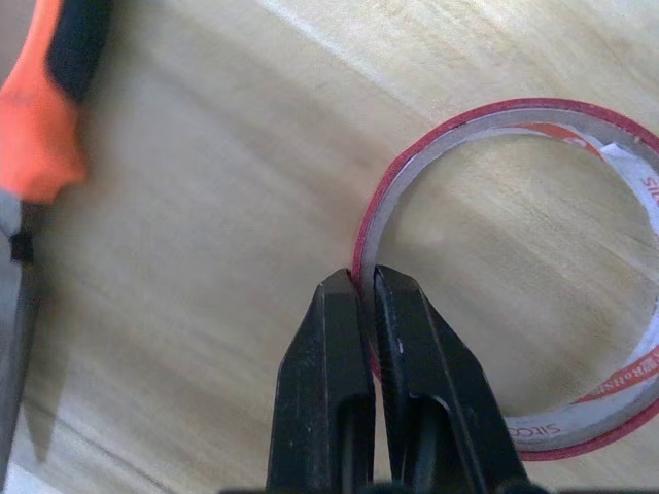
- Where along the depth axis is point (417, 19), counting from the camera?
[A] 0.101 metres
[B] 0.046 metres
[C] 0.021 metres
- A
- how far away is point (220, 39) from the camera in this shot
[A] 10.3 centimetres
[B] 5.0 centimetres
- A
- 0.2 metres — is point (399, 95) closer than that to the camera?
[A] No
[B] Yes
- B
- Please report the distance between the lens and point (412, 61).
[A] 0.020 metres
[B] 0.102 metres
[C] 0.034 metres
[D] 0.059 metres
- B
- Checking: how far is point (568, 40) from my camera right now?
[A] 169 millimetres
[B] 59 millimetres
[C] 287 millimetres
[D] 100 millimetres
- D
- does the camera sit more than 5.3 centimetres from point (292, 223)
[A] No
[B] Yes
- B
